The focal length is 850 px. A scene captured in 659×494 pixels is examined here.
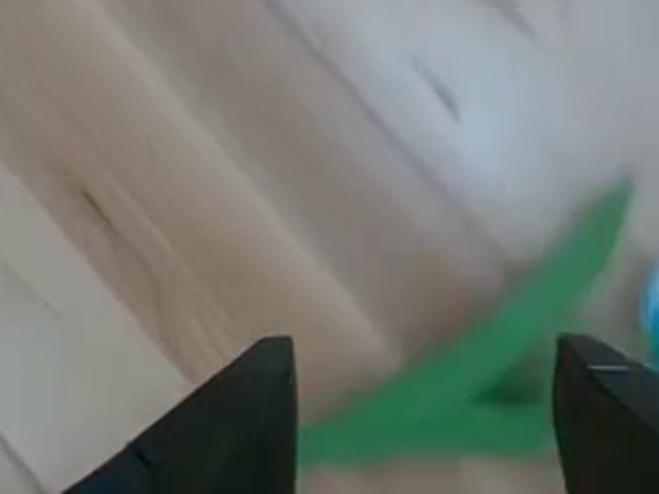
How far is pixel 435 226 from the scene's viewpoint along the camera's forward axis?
20.6 cm

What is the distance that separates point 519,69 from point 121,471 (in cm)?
16.4

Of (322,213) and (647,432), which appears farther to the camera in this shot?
(322,213)

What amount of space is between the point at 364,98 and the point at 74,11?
0.08m

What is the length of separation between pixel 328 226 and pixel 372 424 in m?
0.05

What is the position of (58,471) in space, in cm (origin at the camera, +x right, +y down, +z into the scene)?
(-6.6, 5.5, 21.0)

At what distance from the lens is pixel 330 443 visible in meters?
0.20

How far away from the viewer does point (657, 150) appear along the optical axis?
20.4 centimetres

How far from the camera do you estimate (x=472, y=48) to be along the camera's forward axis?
207 mm

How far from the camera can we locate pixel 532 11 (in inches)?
8.13

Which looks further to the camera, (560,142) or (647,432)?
(560,142)

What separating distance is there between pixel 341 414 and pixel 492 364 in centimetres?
3.8

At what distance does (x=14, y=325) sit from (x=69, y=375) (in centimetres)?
1.9

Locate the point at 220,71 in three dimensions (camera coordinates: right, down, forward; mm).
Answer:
(-27, -44, 211)

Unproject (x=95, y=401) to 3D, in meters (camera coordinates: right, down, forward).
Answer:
(-0.057, 0.038, 0.210)

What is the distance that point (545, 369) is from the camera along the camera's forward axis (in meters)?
0.19

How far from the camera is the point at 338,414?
20.2 cm

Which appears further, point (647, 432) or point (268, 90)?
point (268, 90)

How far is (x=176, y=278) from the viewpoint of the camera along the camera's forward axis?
209mm

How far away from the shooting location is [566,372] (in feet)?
0.32

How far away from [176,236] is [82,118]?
38 millimetres
